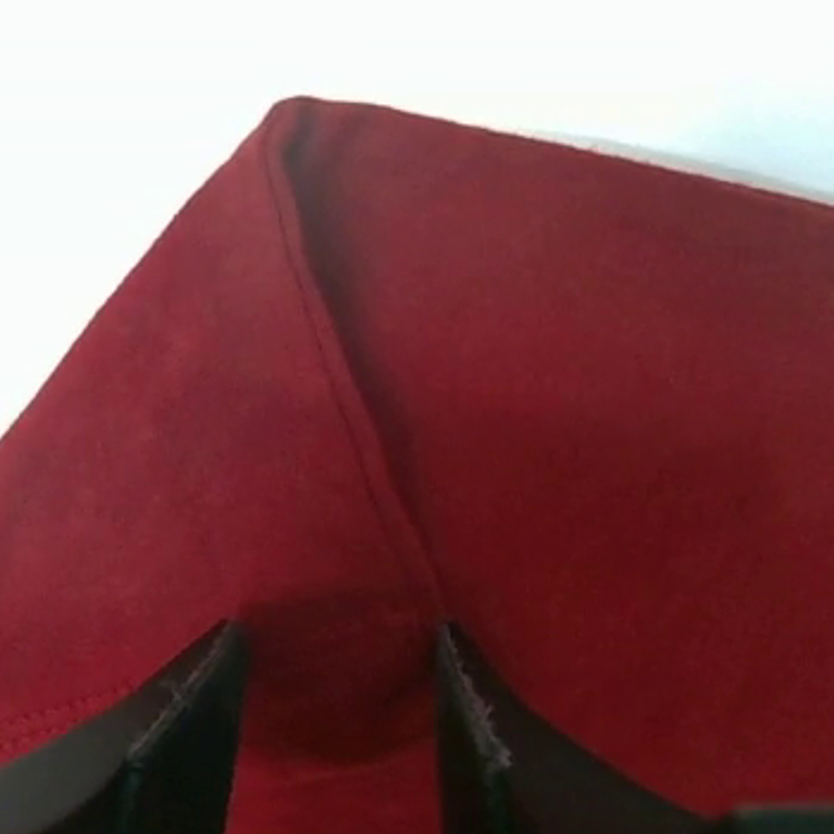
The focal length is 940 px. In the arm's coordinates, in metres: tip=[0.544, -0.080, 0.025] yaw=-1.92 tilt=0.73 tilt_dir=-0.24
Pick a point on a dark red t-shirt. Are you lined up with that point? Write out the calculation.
Dark red t-shirt: at (682, 430)
Where the gripper would land if lowered straight down: (334, 636)
Gap right in the picture ≈ 0.053 m
Gap up in the picture ≈ 0.033 m
Picture right, in the arm's axes = (cos(yaw), sin(yaw)) = (cos(-1.92), sin(-1.92)) = (-0.342, -0.940)
Picture up, in the arm's axes = (-sin(yaw), cos(yaw)) = (0.940, -0.342)
Move = gap right × picture right + gap up × picture up = 0.053 × (-0.342, -0.940) + 0.033 × (0.940, -0.342) = (0.013, -0.061) m
Goal = tip + move = (0.544, -0.080) + (0.013, -0.061) = (0.557, -0.141) m
Length of the move = √(0.013² + (-0.061)²) = 0.062 m
Lined up (within 0.02 m)? 0.062 ≥ 0.02, so no
